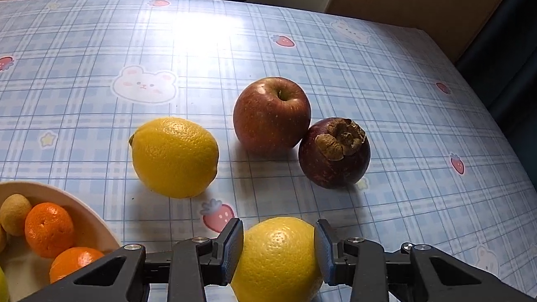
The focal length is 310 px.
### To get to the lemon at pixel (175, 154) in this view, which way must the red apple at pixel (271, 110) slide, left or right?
Left

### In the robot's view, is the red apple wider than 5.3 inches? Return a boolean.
False

